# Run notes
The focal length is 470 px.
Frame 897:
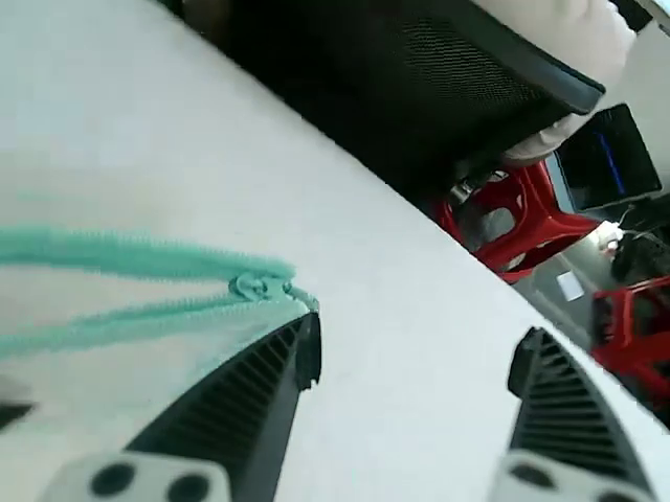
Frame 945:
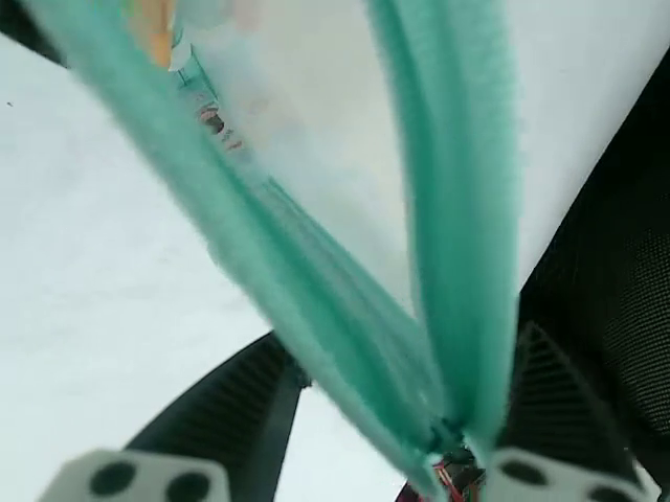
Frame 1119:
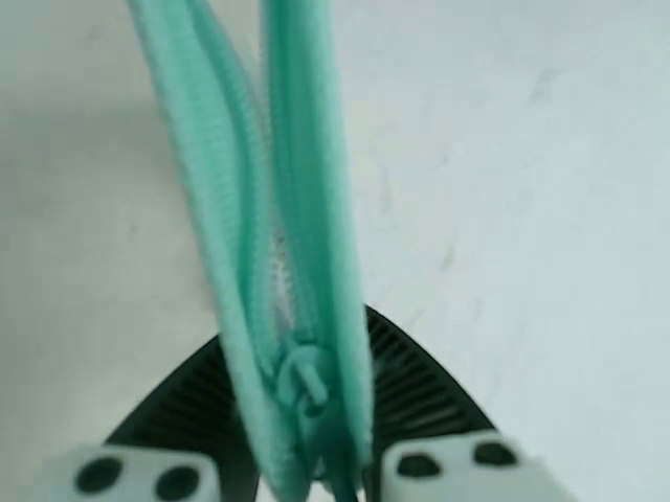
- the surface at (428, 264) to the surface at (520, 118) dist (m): 0.093
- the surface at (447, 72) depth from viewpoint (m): 0.249
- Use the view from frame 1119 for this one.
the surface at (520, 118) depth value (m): 0.255
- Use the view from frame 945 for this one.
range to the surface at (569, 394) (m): 0.093
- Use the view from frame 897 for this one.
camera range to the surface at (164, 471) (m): 0.073
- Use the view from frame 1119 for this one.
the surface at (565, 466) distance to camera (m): 0.278
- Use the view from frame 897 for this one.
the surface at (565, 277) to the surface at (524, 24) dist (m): 1.615
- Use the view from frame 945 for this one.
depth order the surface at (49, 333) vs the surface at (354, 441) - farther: surface at (354, 441)
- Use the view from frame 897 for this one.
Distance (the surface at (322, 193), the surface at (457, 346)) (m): 0.192
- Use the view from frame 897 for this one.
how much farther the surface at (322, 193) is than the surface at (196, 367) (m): 0.127
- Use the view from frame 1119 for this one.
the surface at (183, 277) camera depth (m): 0.241
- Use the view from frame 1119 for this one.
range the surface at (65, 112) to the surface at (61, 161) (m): 0.024
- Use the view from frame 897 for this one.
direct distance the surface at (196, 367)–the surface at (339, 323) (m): 0.124
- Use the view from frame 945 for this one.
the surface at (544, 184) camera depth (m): 0.367
